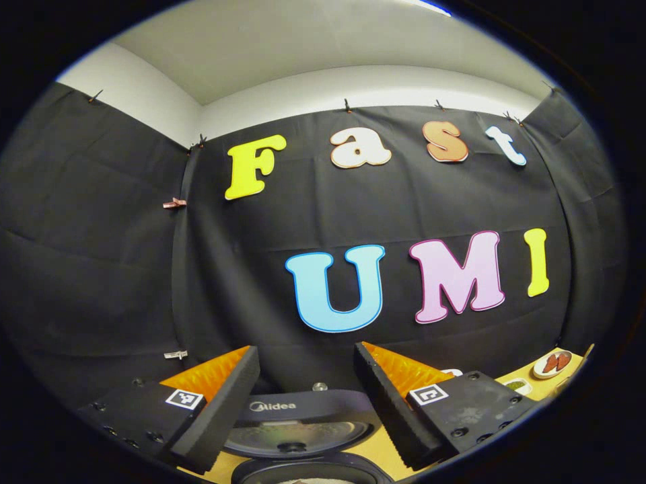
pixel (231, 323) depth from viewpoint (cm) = 67.5
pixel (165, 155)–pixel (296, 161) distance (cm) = 67.1
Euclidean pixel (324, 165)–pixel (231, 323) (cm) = 75.0
